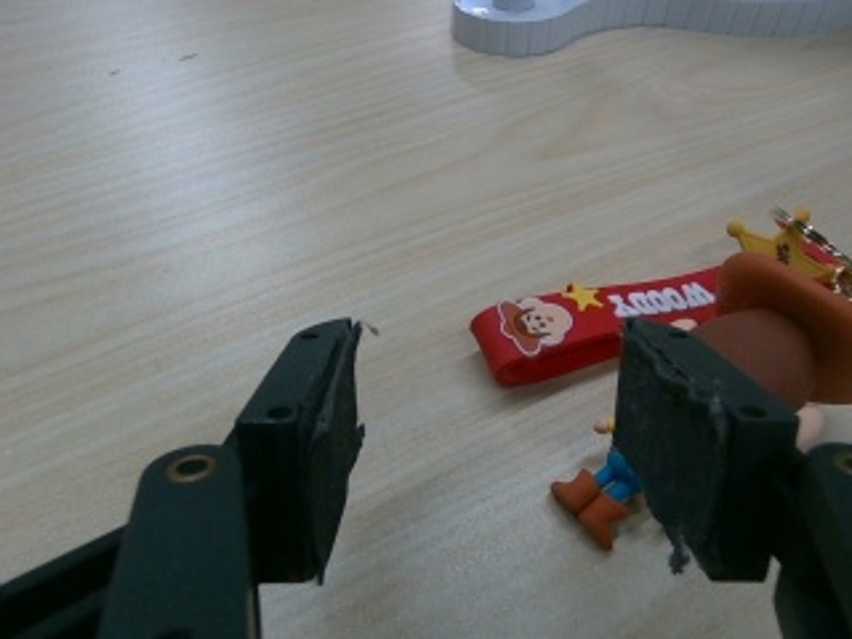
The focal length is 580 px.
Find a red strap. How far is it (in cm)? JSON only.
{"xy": [549, 334], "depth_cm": 13.3}
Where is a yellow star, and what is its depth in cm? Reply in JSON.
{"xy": [584, 296], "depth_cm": 14.3}
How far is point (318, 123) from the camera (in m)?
0.225
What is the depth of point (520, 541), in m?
0.114
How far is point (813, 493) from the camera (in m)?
0.061
